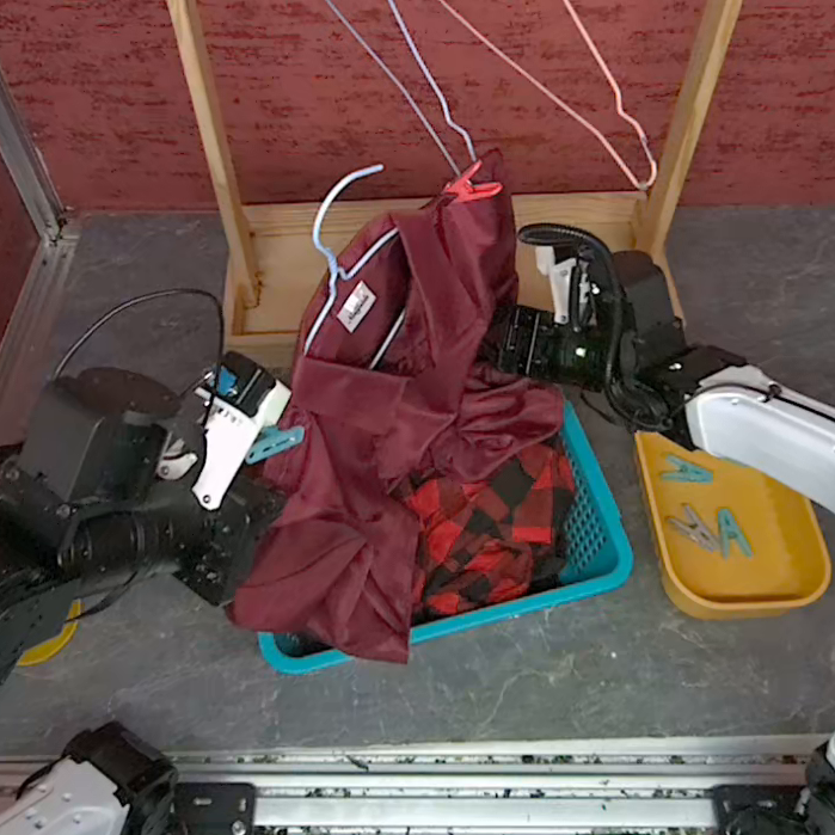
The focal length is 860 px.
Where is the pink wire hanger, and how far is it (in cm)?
(646, 188), 78.5 cm
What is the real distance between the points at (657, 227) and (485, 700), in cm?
56.9
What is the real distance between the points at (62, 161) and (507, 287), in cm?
66.5
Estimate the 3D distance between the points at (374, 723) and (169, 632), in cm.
22.6
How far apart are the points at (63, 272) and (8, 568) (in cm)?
84.2
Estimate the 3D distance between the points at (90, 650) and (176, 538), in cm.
43.8
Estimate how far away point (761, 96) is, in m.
1.100
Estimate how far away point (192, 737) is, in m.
0.805
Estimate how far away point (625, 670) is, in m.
0.847
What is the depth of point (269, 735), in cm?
80.9
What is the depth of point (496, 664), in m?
0.850
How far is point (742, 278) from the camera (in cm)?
117.0
